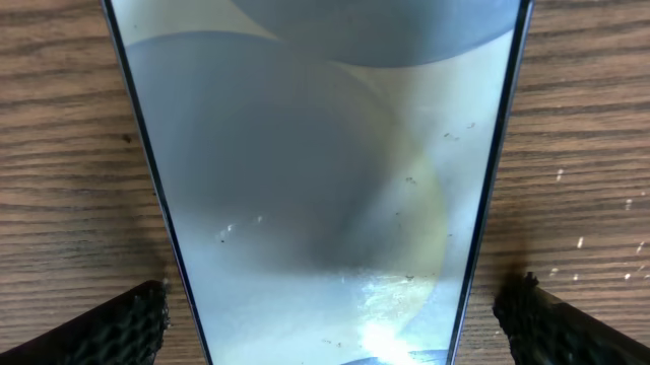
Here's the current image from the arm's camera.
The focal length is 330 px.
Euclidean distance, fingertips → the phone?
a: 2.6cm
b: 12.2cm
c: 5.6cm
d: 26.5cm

c

